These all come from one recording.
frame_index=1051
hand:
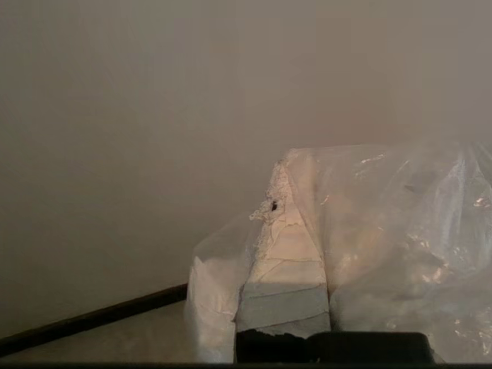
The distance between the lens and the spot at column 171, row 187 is 616 millimeters.
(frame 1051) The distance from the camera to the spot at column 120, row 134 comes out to 543 millimeters.
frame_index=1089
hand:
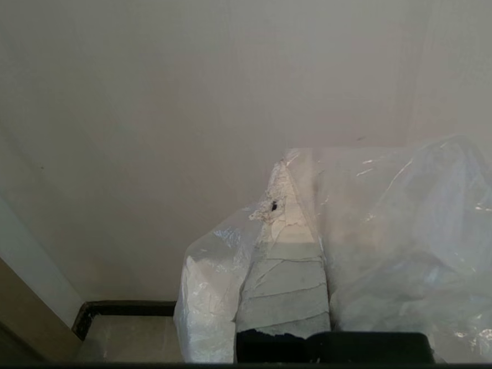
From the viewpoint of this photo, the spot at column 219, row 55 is 439 millimeters away.
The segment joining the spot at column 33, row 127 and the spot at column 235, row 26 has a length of 336 millimeters.
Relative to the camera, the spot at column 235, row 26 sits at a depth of 414 millimeters.
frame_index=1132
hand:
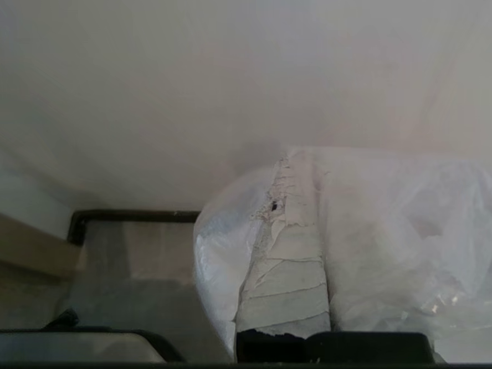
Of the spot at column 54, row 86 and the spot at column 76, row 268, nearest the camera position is the spot at column 54, row 86.
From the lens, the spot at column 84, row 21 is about 338 millimeters away.
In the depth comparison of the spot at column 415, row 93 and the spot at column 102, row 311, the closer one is the spot at column 415, row 93.
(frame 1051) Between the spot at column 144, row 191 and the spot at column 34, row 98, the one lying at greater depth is the spot at column 144, row 191.
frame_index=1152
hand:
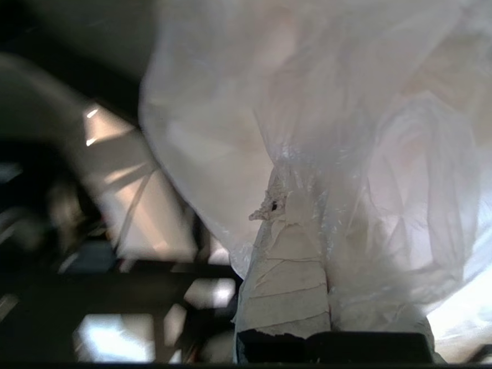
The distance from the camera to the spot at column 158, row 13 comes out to 563 millimeters.
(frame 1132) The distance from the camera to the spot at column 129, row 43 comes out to 357 millimeters.
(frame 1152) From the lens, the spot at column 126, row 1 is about 556 millimeters away.
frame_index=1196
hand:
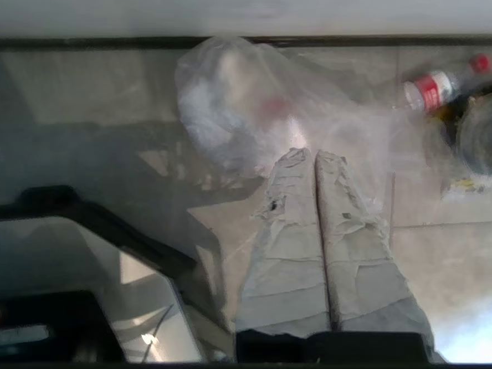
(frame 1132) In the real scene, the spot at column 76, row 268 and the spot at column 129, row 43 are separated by 603 millimeters, point to point.
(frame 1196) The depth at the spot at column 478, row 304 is 757 millimeters.
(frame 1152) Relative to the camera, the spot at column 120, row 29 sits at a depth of 581 millimeters.
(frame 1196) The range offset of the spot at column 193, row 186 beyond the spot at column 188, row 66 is 99 millimeters.
